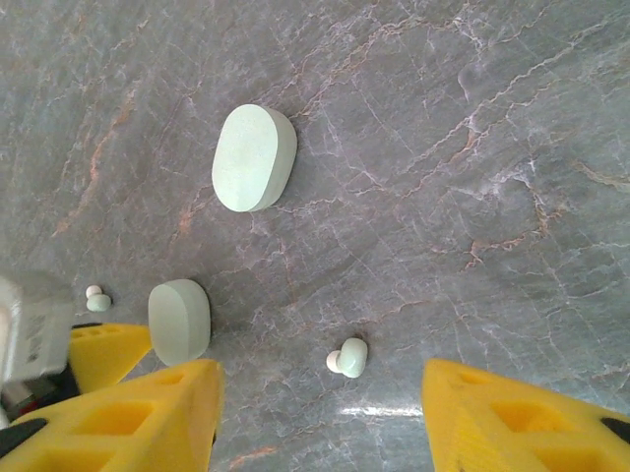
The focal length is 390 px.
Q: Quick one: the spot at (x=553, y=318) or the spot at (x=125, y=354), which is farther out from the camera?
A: The spot at (x=125, y=354).
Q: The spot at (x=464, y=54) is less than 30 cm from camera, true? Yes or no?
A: Yes.
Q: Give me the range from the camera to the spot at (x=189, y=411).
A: 7.5 cm.
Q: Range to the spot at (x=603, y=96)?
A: 14.7 cm.
